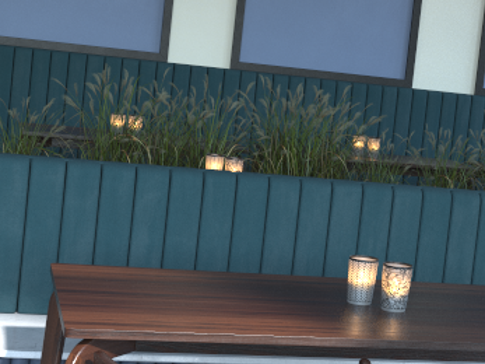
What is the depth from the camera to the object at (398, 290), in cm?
320.6
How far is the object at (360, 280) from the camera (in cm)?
324.4
